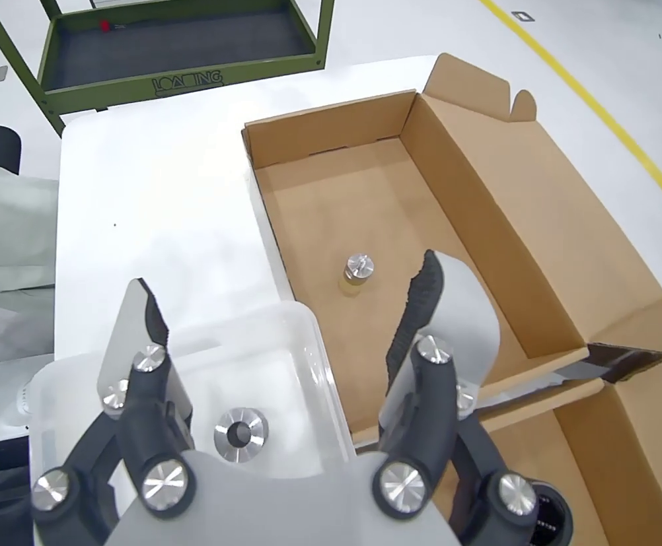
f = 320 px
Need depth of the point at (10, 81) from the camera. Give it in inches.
About 45.3 inches.
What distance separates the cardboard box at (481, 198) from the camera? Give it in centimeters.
About 32.8 centimeters.
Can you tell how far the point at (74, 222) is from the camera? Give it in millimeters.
About 335 millimeters.
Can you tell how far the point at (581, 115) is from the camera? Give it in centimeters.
About 148.0 centimeters.
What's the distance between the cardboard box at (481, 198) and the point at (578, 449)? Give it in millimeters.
About 246 millimeters.
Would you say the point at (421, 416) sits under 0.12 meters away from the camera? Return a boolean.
True
